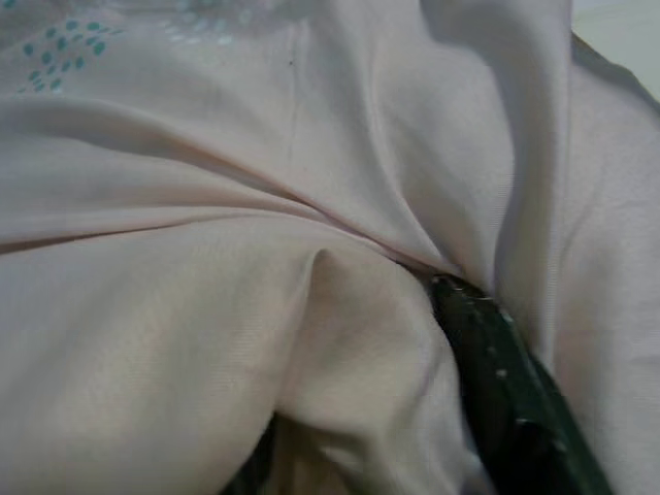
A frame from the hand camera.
For this image, is the spot at pixel 308,287 less than 10 centimetres away from the camera?

yep

What's the camera's distance to the spot at pixel 367,204?

approximately 9.7 centimetres

distance camera the spot at pixel 376,122

approximately 10.2 centimetres

Of the spot at pixel 203,356 and the spot at pixel 531,132, which sits deeper in the scene?

the spot at pixel 531,132

How much distance separates the camera from the spot at pixel 193,162?

approximately 9.9 centimetres

Estimate the true distance between the spot at pixel 367,204 and the spot at pixel 203,356.

approximately 5.2 centimetres

